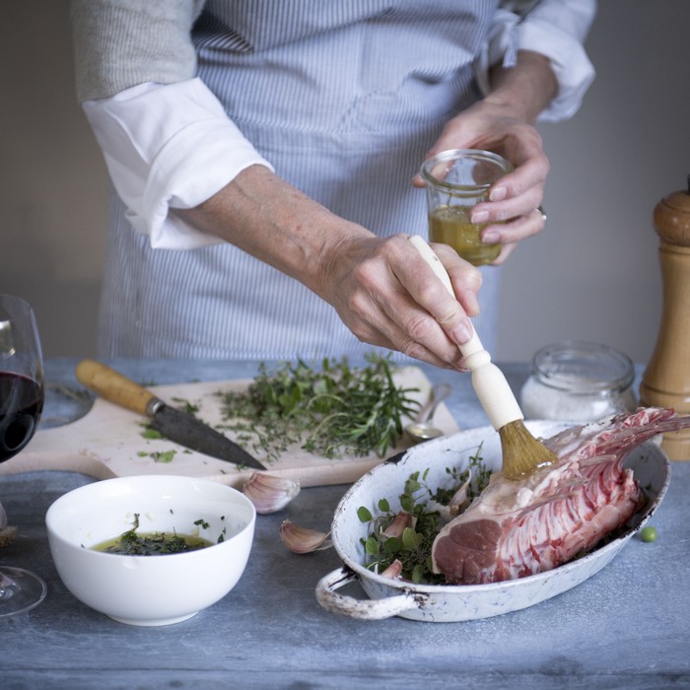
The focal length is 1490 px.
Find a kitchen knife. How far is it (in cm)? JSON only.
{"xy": [162, 415], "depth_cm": 124.4}
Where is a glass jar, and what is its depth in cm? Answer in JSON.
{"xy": [459, 199], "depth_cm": 121.6}
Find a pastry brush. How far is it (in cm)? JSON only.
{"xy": [495, 395], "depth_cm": 104.9}
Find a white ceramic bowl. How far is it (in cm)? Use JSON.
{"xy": [158, 573], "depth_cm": 96.1}
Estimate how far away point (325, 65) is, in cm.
137.0
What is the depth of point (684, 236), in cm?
118.4
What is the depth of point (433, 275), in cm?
106.4
